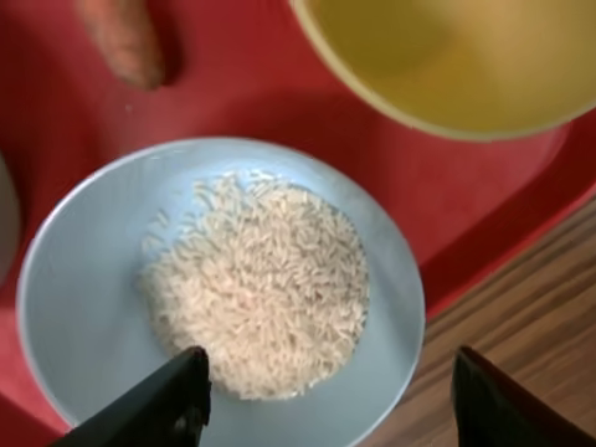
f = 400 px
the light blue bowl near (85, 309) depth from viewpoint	146 millimeters
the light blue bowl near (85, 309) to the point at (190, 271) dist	37 millimeters
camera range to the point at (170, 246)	157 millimeters
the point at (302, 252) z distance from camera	155 millimeters
